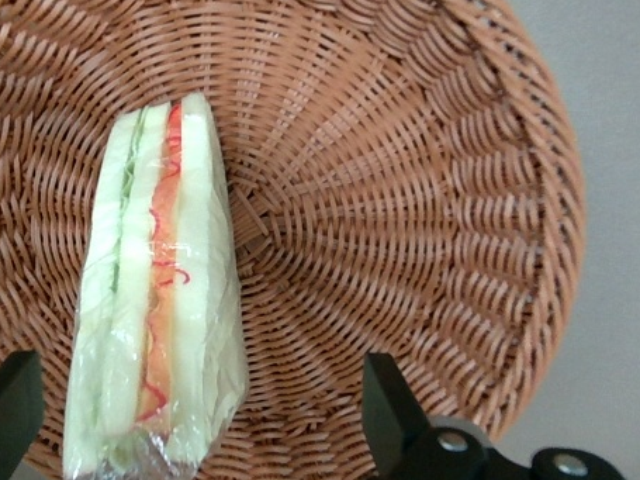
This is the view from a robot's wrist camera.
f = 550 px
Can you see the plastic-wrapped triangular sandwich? Yes.
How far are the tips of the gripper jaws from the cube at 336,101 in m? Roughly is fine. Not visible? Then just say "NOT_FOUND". NOT_FOUND
